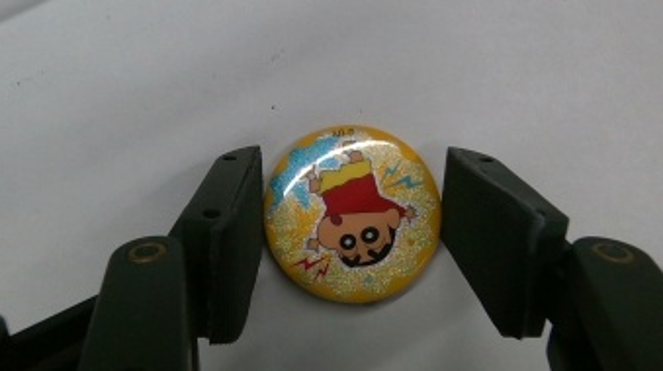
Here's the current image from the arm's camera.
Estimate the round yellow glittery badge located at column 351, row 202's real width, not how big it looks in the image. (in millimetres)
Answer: 38
